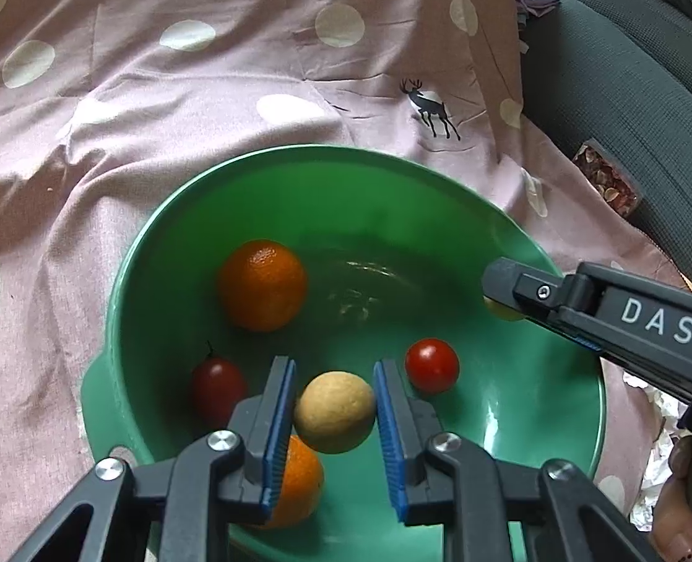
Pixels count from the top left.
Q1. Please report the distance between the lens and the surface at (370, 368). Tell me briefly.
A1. 0.201 metres from the camera.

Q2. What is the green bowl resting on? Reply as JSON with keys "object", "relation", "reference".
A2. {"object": "green bowl", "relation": "on", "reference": "pink spotted cloth"}

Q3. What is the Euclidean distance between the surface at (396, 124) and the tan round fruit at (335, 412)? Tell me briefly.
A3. Looks like 0.373 metres.

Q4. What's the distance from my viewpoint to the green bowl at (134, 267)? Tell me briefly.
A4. Around 0.113 metres.

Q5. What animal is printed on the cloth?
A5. a dark deer with antlers

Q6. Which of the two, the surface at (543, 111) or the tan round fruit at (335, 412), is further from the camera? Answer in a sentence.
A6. The farther one is the surface at (543, 111).

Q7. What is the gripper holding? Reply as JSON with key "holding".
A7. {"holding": "tan round object"}

